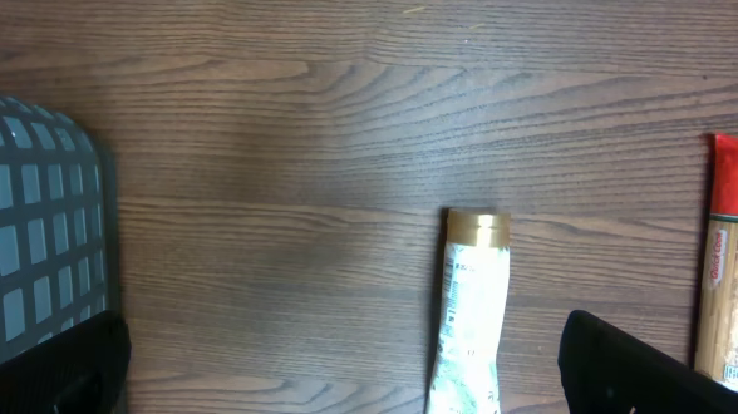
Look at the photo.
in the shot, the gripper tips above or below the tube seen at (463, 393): Above.
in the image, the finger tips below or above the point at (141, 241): Below.
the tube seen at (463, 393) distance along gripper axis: 6 in.
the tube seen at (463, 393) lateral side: Right.
